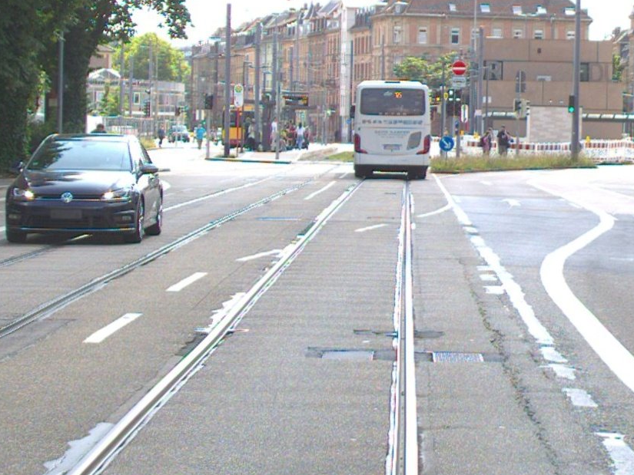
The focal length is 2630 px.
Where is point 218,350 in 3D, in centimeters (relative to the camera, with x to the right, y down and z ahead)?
(-70, 79, 1872)

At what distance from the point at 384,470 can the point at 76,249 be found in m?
20.0

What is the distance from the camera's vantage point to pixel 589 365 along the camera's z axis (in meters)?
18.0

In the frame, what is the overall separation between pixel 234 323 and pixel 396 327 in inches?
52.2

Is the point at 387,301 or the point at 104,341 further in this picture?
the point at 387,301

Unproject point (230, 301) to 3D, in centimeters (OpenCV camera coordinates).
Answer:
(-77, 57, 2366)

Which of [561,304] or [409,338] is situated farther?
[561,304]

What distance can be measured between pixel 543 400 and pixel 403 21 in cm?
6258

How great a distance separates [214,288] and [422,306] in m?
2.28

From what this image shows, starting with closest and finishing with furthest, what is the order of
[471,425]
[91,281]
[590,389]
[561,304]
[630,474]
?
[630,474], [471,425], [590,389], [561,304], [91,281]

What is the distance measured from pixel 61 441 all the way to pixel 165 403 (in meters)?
1.99

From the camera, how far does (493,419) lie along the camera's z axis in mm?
14369

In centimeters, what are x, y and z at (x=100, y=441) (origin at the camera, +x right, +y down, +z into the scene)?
(-107, 100, 1308)

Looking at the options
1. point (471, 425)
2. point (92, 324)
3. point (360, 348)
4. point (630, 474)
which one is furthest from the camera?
point (92, 324)

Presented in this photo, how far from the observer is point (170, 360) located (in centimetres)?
1767

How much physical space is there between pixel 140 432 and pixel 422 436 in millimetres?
1471

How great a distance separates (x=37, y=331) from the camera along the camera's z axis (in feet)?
64.9

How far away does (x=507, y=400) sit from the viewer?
15393 mm

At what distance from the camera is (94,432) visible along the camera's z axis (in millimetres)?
13471

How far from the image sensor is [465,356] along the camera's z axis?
18.6 meters

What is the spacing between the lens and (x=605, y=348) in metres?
19.6

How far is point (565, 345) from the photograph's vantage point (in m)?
19.8
